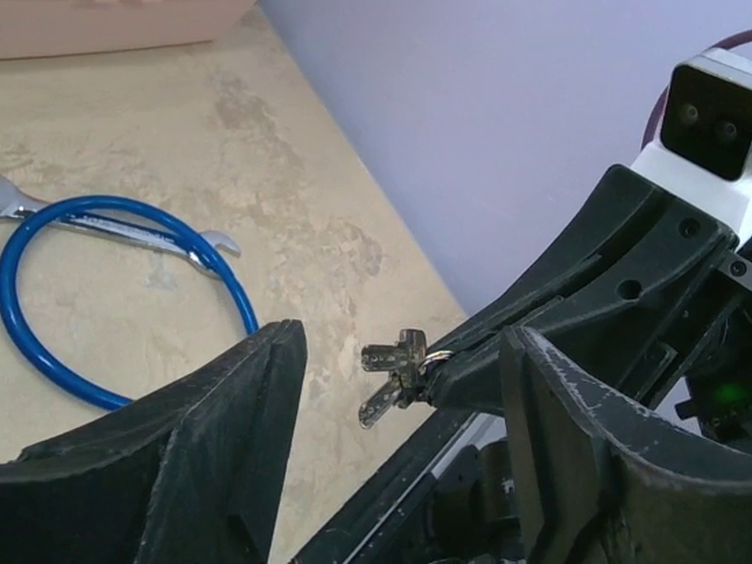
<question>For horizontal centring in the photo, must the spanner travel left or right?</question>
<answer>right</answer>
<question>Would the gripper fingertips overshoot the spanner given a forward move of 4 in?</question>
<answer>nope</answer>
